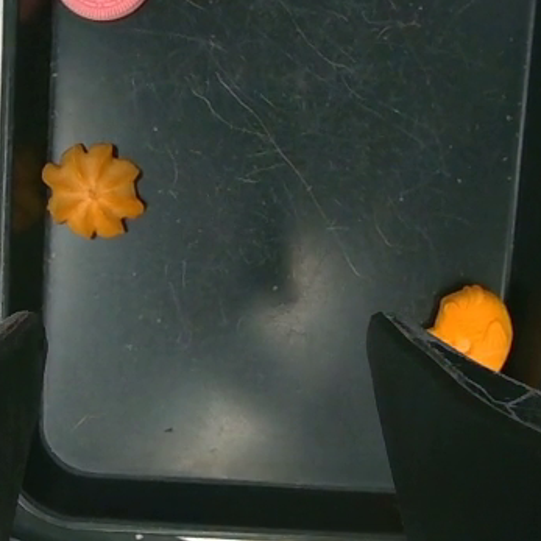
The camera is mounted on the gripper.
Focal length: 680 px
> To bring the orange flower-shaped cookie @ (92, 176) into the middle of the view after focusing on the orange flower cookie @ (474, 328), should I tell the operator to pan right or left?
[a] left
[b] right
a
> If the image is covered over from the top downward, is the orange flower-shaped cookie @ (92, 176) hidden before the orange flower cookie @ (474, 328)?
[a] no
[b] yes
b
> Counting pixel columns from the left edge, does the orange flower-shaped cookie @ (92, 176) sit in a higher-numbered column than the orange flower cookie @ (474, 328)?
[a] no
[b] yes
a
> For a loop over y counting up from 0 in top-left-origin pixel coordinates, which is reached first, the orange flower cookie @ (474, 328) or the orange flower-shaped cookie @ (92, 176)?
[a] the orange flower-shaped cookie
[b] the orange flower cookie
a
